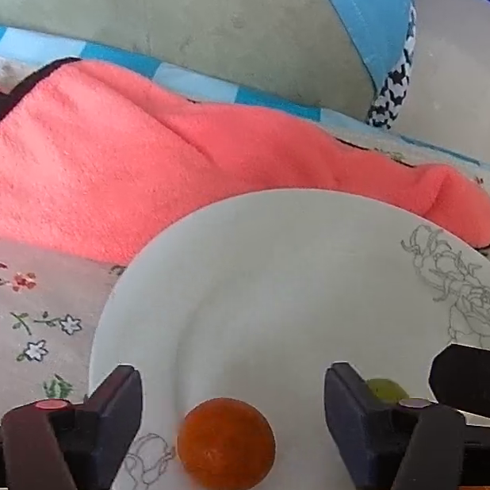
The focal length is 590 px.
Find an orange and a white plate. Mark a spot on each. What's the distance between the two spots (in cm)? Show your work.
Orange: pixel (224, 437), depth ~ 18.1 cm
White plate: pixel (259, 290), depth ~ 25.1 cm
Offset across the image ~ 4.3 cm
Depth offset = 25.1 - 18.1 = 7.0 cm
Total distance = sqrt(offset across the image**2 + depth offset**2) = sqrt(4.3**2 + 7.0**2) = 8.2 cm
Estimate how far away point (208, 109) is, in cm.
30.9
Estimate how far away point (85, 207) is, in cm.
25.3
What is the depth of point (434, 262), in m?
0.275
